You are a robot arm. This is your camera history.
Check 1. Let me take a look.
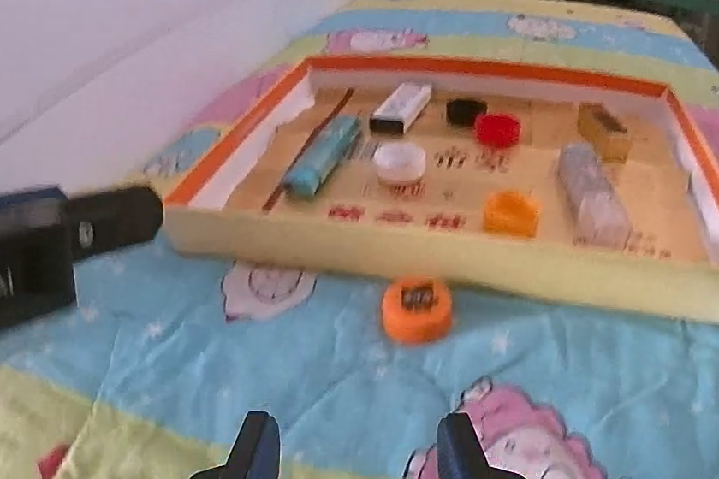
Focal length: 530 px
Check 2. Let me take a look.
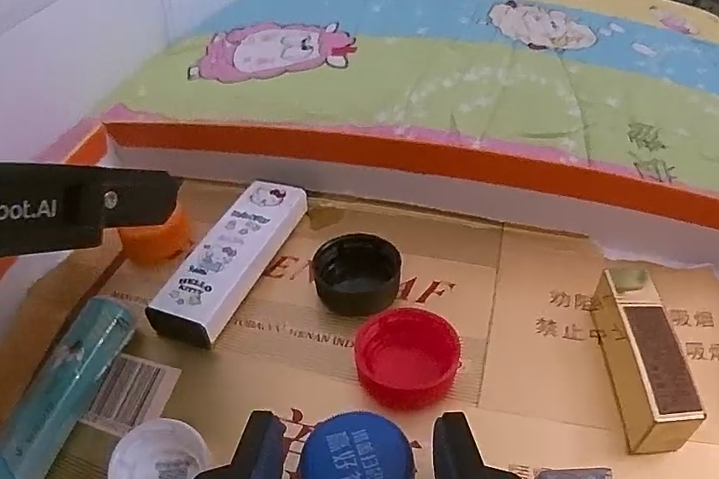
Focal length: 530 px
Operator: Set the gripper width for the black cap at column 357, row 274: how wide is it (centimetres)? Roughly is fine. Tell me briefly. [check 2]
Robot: Around 3 centimeters, I'd say.
